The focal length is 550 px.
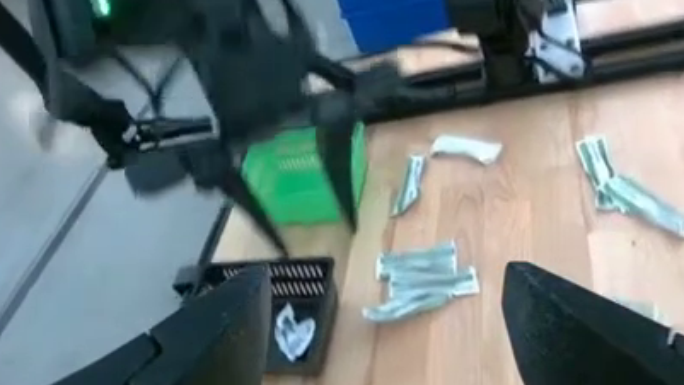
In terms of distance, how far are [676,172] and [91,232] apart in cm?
216.1

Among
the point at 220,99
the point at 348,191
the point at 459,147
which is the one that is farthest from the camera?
the point at 459,147

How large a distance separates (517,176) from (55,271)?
202.6 cm

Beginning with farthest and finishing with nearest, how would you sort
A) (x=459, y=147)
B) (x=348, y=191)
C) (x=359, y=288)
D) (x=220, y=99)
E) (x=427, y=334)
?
(x=459, y=147) > (x=359, y=288) > (x=427, y=334) > (x=348, y=191) > (x=220, y=99)

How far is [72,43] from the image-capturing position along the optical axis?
0.284 m

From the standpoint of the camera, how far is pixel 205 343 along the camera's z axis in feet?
0.232

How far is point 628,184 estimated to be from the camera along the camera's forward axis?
20.46 inches

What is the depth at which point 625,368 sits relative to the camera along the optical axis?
69 millimetres

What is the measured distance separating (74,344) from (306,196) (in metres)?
1.524

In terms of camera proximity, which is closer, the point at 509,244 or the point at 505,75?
the point at 509,244

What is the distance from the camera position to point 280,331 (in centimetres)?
55.0

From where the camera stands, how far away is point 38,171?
2.760 meters

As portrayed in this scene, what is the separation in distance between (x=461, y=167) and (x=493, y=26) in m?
0.155

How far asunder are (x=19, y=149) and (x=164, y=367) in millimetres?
3480

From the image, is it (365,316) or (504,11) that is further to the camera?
(504,11)

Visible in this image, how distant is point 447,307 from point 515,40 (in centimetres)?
31.6

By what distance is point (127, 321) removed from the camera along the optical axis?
1783mm

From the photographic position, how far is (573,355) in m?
0.081

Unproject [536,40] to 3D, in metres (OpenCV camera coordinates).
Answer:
(0.231, -0.182, 0.662)

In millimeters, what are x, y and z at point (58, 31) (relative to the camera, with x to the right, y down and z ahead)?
(-149, -85, 287)

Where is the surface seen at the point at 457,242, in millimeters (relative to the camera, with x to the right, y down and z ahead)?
(115, 50, 553)

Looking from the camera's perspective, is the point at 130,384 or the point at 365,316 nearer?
the point at 130,384

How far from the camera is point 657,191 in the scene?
20.09 inches
